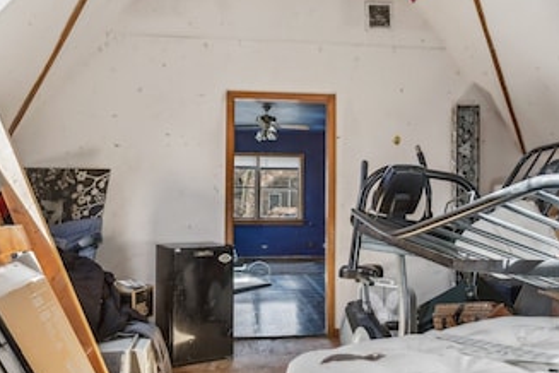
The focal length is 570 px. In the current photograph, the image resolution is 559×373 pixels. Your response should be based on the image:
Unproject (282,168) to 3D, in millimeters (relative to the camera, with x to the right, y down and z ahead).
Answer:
(84, -320, 10126)

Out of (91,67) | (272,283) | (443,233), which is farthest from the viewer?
(272,283)

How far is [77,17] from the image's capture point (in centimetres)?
371

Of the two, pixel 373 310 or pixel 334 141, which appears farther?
pixel 334 141

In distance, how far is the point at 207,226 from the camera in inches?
176

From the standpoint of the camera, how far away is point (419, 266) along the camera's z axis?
4.55 metres

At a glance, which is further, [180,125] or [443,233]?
[180,125]

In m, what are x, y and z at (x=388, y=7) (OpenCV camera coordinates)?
(0.91, -1.47, 4.63)

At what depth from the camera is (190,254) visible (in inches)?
149

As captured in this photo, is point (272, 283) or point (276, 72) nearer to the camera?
point (276, 72)

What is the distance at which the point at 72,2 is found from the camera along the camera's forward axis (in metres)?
3.50

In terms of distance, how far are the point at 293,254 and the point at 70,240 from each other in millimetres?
6355

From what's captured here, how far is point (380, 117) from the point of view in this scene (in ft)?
15.1

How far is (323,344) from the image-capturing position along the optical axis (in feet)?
13.7

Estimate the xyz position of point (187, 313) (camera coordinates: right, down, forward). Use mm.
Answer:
(-590, 828, 3772)

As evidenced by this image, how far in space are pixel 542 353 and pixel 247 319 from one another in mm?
4195

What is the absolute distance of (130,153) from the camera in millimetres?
4405

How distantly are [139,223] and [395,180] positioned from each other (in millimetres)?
2579

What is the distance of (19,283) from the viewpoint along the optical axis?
6.87 feet

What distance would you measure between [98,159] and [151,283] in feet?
3.28

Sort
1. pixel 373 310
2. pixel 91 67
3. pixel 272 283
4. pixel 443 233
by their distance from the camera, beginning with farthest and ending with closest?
pixel 272 283 → pixel 91 67 → pixel 373 310 → pixel 443 233

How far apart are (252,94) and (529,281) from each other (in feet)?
12.2

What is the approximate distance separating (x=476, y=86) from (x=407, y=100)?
1.99 ft
